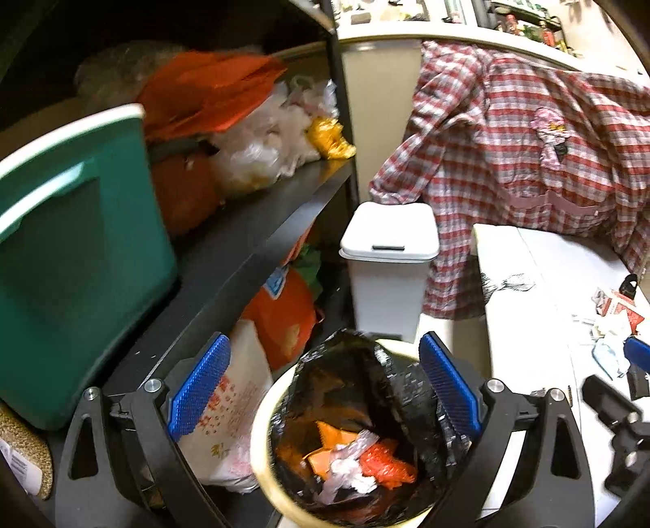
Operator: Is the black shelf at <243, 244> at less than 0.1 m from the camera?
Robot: No
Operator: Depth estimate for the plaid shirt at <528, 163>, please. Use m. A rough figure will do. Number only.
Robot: 0.45
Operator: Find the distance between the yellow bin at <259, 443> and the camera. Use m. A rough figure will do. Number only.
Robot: 0.24
